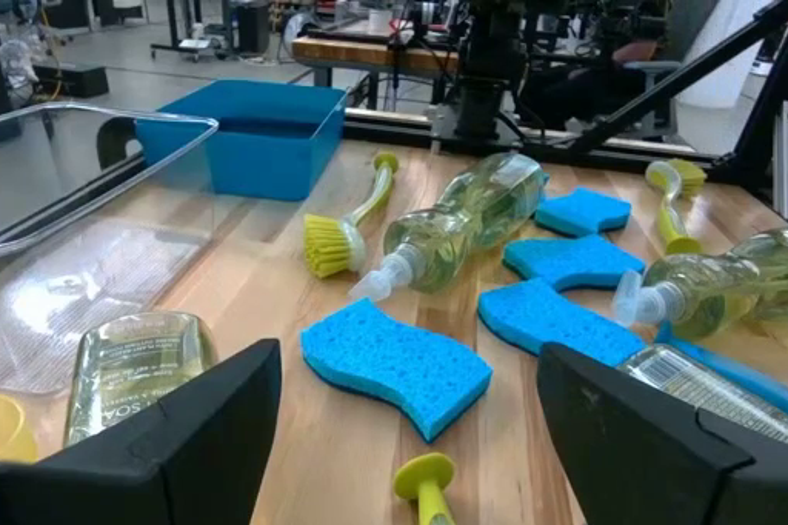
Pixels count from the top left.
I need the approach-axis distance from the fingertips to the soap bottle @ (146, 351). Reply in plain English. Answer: Looking down the gripper's axis, the fingertips are behind the soap bottle @ (146, 351) by 9.8cm.
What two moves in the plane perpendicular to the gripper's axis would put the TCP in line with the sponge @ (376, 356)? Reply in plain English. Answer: The alignment correction needed for the sponge @ (376, 356) in the gripper's own frame is 0.9cm to the left and 9.0cm down.
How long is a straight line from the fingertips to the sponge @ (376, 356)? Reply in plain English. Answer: The distance from the fingertips to the sponge @ (376, 356) is 19.4cm.
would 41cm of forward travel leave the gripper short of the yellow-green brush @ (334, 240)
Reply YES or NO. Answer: NO
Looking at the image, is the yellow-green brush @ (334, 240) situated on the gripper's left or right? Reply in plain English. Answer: Compared with the jaws, the yellow-green brush @ (334, 240) is off to the left.
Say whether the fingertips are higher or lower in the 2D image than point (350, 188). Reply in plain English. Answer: The fingertips are lower in the 2D image.
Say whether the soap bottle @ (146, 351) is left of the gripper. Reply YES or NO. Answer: YES
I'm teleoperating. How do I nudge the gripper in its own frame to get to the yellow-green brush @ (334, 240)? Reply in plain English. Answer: The fingertips will meet the yellow-green brush @ (334, 240) after a gripper-frame move of 4.3cm to the left, 5.0cm down and 28.8cm forward.
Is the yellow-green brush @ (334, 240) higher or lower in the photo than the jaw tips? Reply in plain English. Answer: In the photo, the yellow-green brush @ (334, 240) appears higher than the jaw tips.
